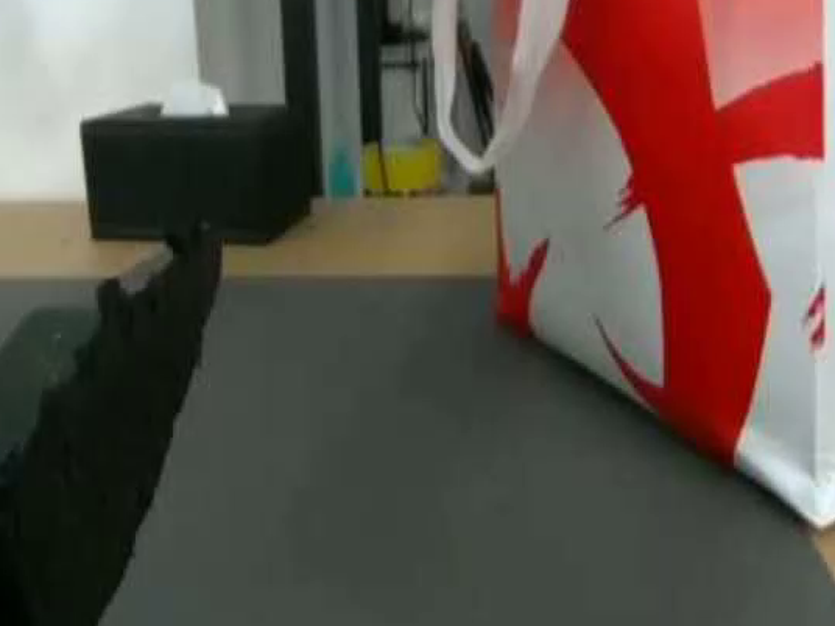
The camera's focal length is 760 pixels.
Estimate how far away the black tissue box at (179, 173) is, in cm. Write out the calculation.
Real size ≈ 22.8 cm
Edge pixels: (85, 172), (311, 175)
Size in the image = √((311 - 85)² + (175 - 172)²) = 226 px
Depth = focal length · real size / size in the image = 760 · 22.8 / 226 = 76.7 cm
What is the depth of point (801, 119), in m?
0.329
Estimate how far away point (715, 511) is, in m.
0.376
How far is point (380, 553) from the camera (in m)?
0.357
